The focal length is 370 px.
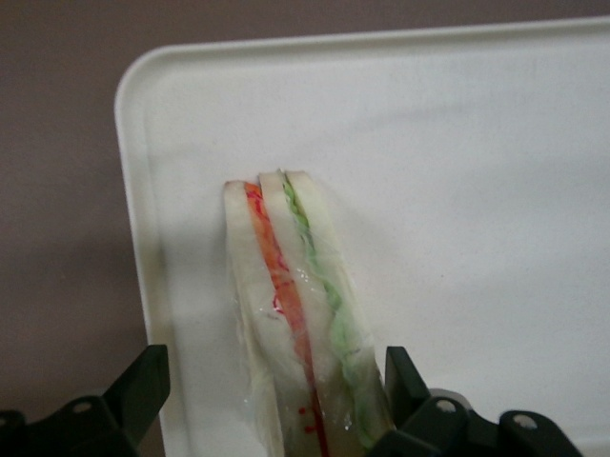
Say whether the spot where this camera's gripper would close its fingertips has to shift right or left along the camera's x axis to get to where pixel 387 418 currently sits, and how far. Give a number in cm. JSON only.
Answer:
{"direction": "right", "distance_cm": 4.2}

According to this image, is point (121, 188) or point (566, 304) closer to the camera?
point (121, 188)

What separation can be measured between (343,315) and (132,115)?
15.4cm

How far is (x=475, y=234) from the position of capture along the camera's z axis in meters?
0.22

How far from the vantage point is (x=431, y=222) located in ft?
0.72

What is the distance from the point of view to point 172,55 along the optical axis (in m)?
0.19

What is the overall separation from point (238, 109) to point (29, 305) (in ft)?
0.55

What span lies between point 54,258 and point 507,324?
0.28 m

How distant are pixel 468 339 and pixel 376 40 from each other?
18.5cm

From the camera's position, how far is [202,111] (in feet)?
0.67

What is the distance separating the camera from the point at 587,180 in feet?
0.73

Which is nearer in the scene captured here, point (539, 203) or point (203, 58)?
point (203, 58)

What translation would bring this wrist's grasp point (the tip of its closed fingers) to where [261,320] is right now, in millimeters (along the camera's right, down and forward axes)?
(-6, -18, -15)

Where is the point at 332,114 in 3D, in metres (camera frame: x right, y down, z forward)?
(0.014, -0.067, 0.208)

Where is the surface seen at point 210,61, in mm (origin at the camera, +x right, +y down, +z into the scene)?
(-53, -93, 199)

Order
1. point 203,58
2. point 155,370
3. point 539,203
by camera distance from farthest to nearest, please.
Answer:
point 539,203
point 203,58
point 155,370

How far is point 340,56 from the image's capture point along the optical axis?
0.20m

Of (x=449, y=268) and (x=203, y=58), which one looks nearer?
(x=203, y=58)

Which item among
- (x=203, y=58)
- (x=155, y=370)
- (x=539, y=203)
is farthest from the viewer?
(x=539, y=203)

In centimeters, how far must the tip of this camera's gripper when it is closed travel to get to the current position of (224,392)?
8.6

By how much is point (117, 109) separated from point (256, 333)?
139 millimetres

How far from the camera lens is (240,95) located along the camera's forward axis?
0.20 m

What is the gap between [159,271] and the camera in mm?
213

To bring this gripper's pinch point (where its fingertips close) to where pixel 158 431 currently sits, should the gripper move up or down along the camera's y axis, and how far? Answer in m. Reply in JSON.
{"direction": "down", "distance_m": 0.071}

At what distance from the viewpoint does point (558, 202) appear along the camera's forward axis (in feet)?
0.73

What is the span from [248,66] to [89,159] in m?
0.10

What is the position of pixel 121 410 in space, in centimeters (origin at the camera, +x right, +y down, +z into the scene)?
(-5.7, 5.5, 11.3)
